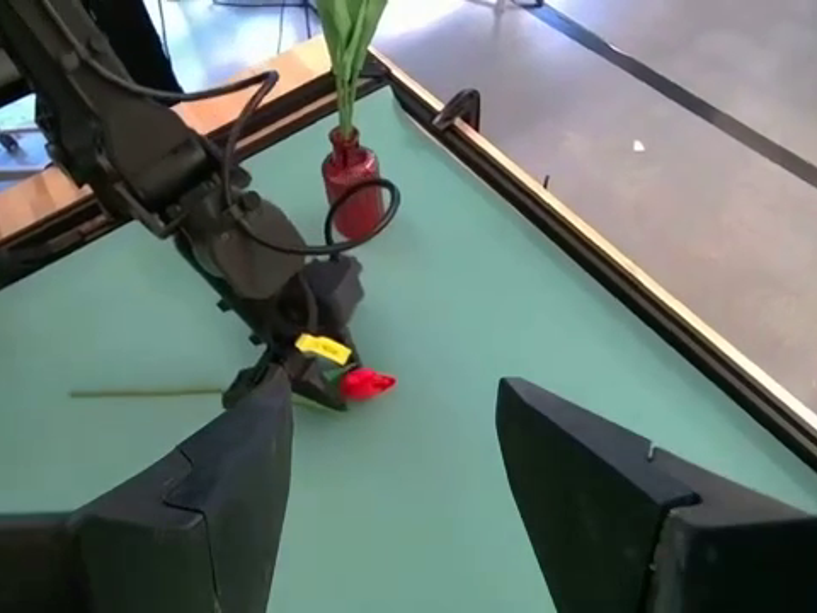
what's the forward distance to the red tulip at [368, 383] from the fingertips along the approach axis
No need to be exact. 14 inches
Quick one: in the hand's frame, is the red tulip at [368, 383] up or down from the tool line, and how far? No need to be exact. down by 7 inches
